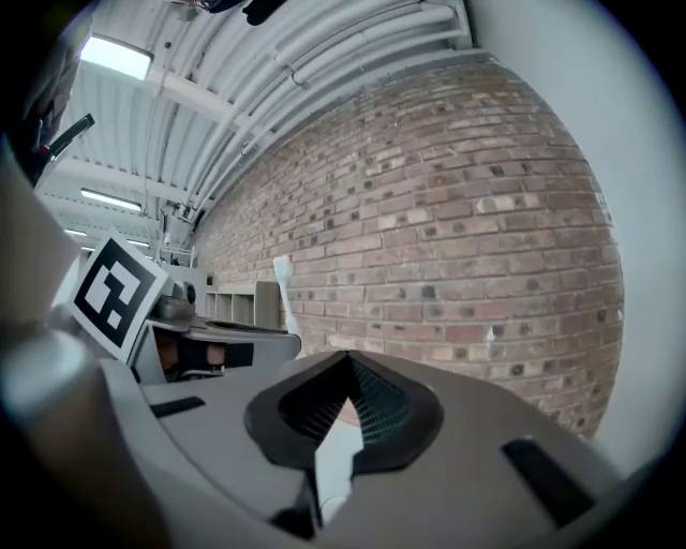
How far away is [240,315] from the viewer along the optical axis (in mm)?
808

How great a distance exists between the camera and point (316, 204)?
722 mm

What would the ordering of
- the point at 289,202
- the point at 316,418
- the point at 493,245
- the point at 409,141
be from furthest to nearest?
the point at 289,202 → the point at 409,141 → the point at 493,245 → the point at 316,418

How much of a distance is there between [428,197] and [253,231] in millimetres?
1081

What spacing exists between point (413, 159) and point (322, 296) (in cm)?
63.1

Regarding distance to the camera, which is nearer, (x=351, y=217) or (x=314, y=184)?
(x=351, y=217)

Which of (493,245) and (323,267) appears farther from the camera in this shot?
(323,267)

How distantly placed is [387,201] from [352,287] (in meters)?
0.335

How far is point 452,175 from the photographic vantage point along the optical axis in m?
0.424

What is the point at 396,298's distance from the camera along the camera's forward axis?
1.607 ft

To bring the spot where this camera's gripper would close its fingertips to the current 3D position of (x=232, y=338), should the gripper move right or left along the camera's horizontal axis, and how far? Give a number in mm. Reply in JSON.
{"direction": "left", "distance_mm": 76}

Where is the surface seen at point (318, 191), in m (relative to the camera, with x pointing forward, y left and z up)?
(0.725, 0.131, 0.398)

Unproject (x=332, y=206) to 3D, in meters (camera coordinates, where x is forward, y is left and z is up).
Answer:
(0.667, 0.057, 0.292)

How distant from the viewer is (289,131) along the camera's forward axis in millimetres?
1020

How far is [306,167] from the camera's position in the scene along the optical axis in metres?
0.809

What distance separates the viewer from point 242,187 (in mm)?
1323

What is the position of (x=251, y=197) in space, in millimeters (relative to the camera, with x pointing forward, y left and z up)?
(1149, 776, 625)

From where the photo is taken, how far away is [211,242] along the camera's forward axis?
1.666 m

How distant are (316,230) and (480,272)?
62.7 cm

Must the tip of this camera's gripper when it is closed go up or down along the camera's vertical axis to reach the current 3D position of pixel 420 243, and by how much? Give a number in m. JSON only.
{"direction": "up", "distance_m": 0.146}

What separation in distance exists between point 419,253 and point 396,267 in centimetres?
8.4

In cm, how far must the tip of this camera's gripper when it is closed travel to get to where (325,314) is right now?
53.4

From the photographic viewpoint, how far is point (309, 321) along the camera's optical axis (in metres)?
0.666

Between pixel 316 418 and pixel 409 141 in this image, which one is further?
pixel 409 141

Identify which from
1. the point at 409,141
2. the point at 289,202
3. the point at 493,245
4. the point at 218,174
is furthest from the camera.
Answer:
the point at 218,174

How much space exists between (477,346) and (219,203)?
2.785 metres

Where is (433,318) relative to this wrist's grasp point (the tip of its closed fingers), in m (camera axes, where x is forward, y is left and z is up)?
(0.319, -0.258, -0.076)
